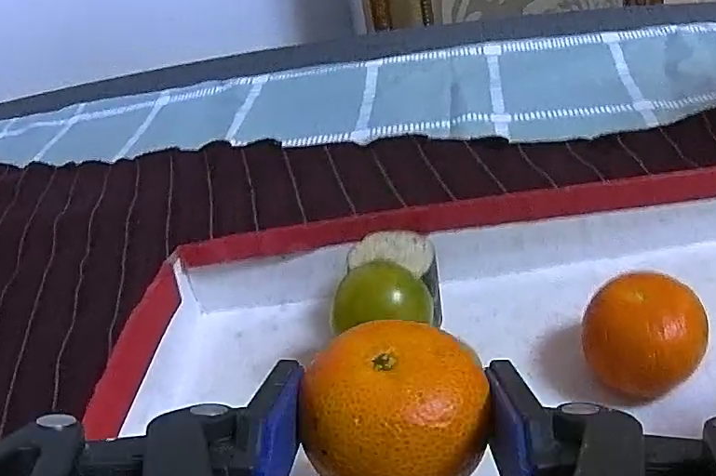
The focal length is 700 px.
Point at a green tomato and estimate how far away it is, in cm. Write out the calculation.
Pixel: (377, 289)
Edge pixels: (333, 299), (426, 289)
Size in the image = √((426 − 333)² + (299 − 289)²) = 94 px
Real size ≈ 2.9 cm
Depth = focal length × real size / size in the image = 700 × 2.9 / 94 = 21.6 cm
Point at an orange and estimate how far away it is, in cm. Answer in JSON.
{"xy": [392, 411], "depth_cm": 12.6}
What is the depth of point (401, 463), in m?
0.124
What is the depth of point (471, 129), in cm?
41.9
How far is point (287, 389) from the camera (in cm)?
13.2
